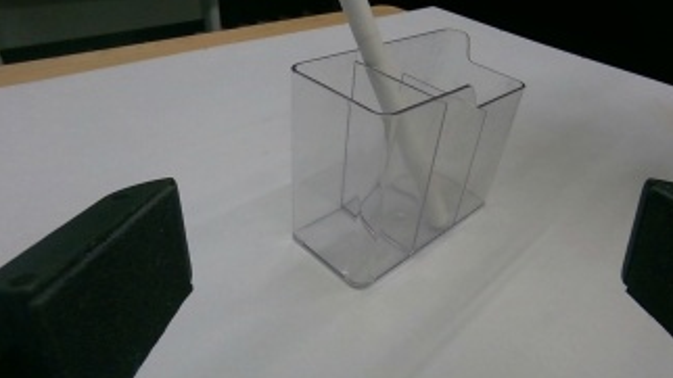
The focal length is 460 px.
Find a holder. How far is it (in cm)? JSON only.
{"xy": [398, 155], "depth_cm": 19.9}
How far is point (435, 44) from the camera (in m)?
0.278
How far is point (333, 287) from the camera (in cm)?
24.3
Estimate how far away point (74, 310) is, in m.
0.059
